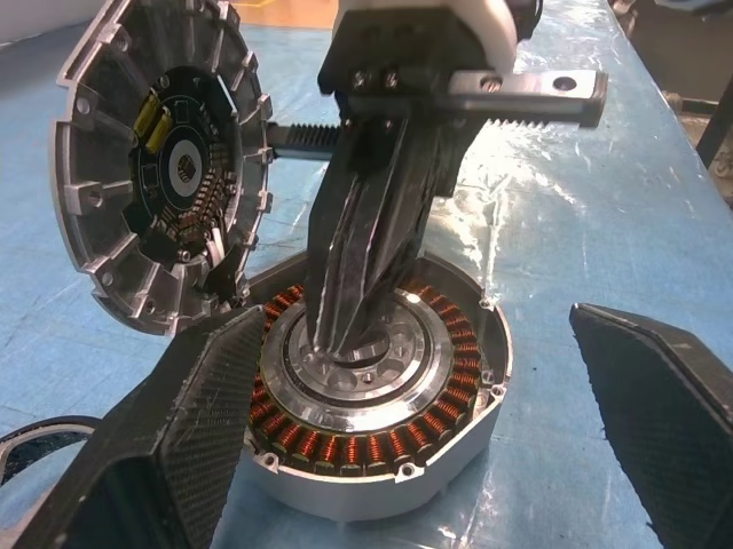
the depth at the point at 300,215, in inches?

approximately 9.7 in

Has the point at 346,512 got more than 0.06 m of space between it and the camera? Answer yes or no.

yes

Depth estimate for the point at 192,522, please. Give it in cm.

approximately 6.5 cm

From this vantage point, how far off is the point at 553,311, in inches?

approximately 7.6 in

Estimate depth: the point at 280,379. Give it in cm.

approximately 13.1 cm

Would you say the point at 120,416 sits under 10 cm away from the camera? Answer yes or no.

yes

